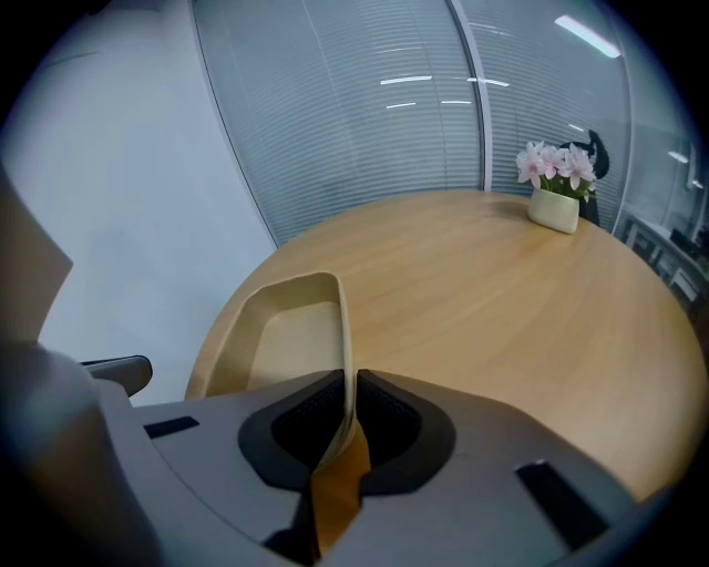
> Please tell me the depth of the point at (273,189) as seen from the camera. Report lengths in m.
0.689
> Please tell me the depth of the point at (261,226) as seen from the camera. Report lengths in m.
0.795
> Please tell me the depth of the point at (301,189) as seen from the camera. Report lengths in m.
0.678
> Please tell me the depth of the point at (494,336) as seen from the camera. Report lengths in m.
0.114
